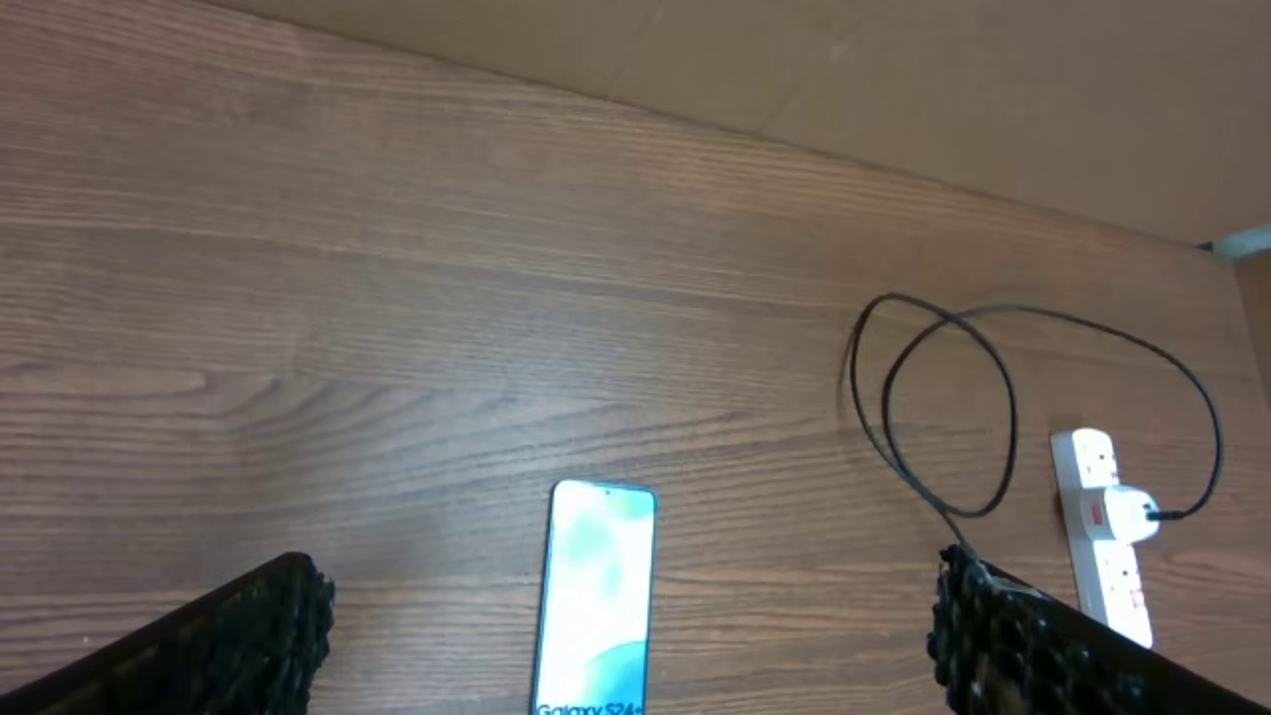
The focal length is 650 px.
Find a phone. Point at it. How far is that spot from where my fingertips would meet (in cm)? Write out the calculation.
Where the fingertips would meet: at (630, 587), depth ≈ 9.5 cm
Phone: at (598, 574), depth ≈ 43.6 cm
Forward = object depth - fingertip depth = 43.6 - 9.5 = 34.1 cm
Right of the fingertips ≈ -2.5 cm
Down from the fingertips ≈ 11.2 cm
Total distance = sqrt(forward^2 + right^2 + down^2) = sqrt(34.1^2 + (-2.5)^2 + 11.2^2) = 36.0 cm
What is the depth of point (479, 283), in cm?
46.1
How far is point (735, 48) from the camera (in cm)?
49.0
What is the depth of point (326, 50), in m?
0.459
